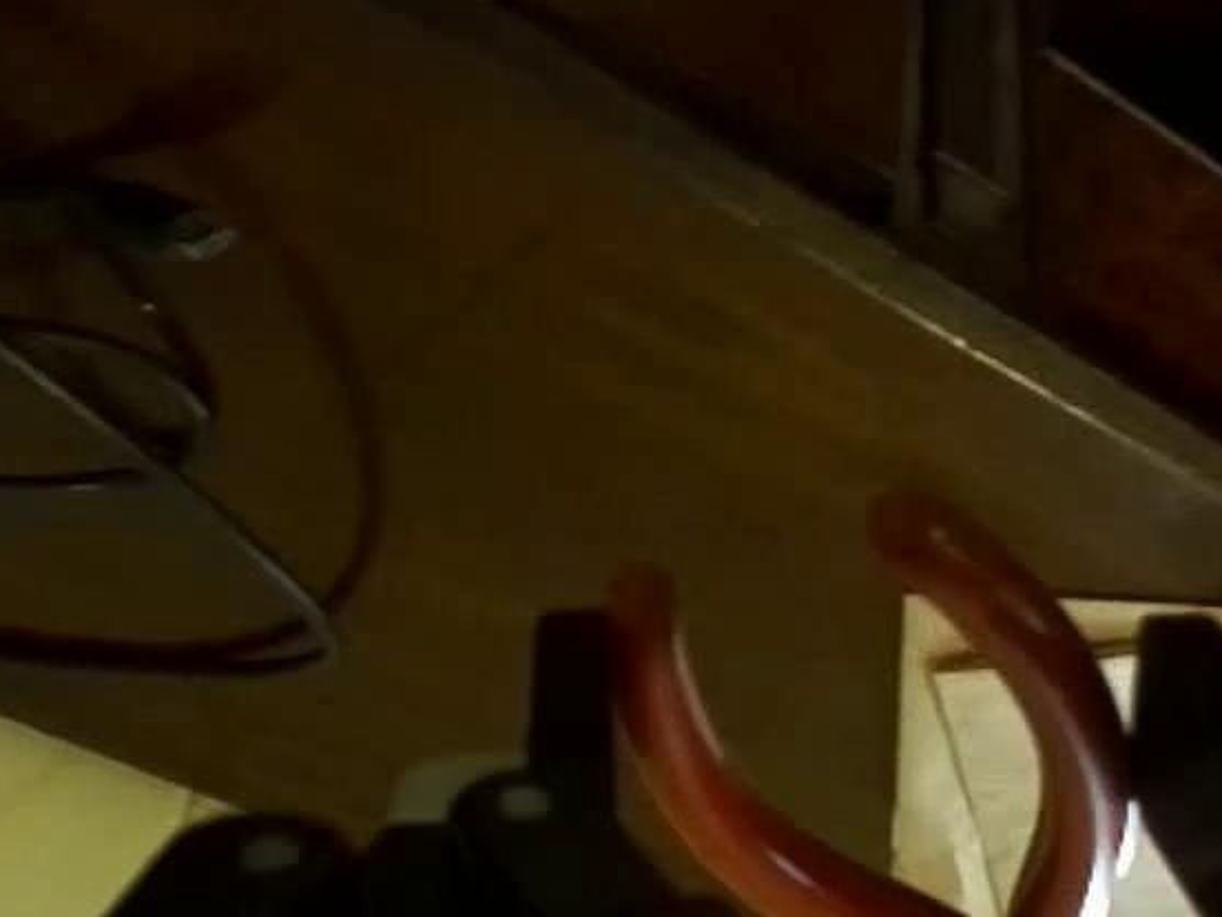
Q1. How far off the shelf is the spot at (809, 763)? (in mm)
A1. 0

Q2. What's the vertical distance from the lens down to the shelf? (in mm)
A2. 225

